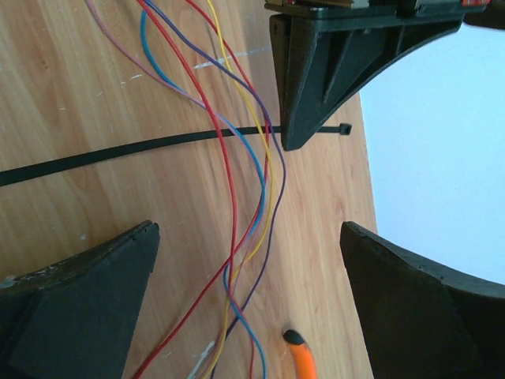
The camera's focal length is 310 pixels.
left/right shift for the black strip at [16, 177]:
Left 7.8 centimetres
